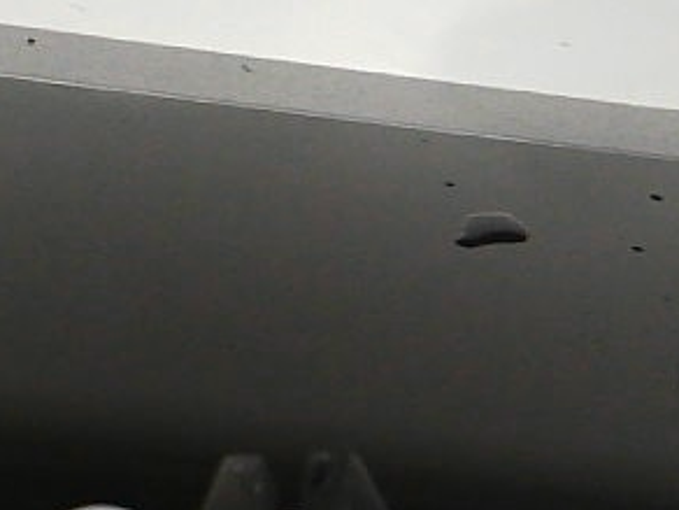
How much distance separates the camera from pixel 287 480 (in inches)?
10.16

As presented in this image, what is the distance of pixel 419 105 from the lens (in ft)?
1.71

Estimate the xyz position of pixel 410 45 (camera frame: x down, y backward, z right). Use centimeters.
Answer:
(-10.2, -55.5, 3.4)

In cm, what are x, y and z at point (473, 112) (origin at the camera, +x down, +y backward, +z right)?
(-6.5, -52.1, 6.1)

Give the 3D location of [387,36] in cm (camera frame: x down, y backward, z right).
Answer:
(-10.6, -55.2, 2.3)

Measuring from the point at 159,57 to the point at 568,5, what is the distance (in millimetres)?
196

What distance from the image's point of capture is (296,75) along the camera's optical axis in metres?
0.54

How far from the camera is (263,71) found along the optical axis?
535 millimetres

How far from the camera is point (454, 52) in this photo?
55.7cm

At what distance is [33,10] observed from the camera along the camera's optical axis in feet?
1.76

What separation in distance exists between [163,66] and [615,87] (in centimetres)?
22.1

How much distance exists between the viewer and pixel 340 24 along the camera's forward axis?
0.55 m

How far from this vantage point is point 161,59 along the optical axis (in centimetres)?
52.9

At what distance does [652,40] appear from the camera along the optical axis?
1.835 feet
